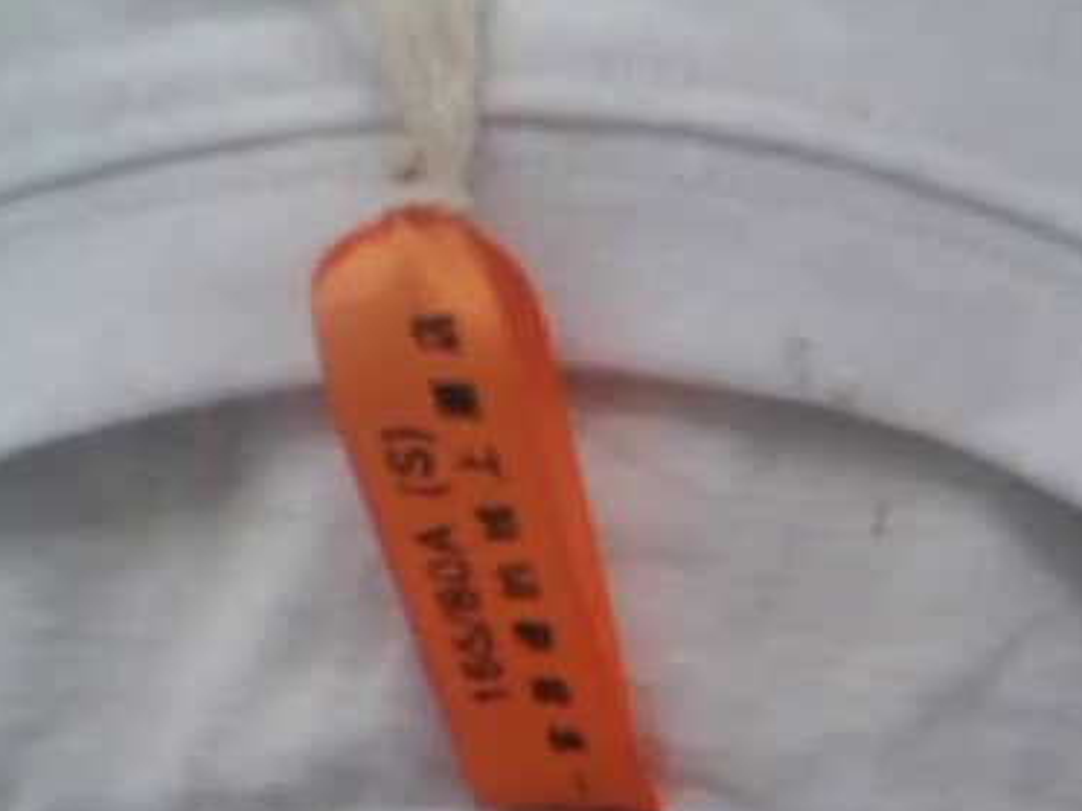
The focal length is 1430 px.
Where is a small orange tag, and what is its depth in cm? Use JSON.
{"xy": [440, 376], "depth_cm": 8.6}
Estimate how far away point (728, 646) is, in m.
0.11
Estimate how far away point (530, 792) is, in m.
0.11
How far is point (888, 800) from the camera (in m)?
0.11
